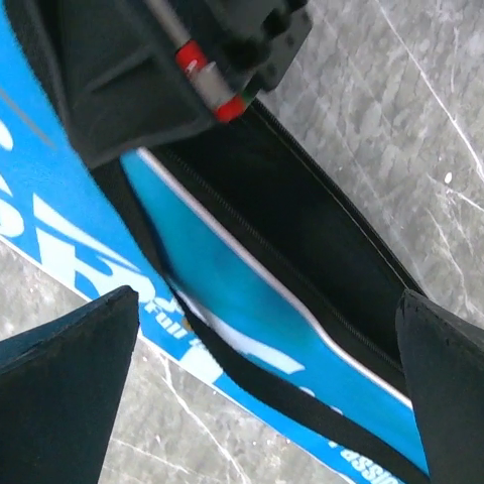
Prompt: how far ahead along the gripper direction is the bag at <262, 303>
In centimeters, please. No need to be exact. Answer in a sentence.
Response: The forward distance from the fingertips along the tool axis to the bag at <262, 303> is 8 centimeters.

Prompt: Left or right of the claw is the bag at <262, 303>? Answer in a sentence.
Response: The lateral correction needed for the bag at <262, 303> is to the left.

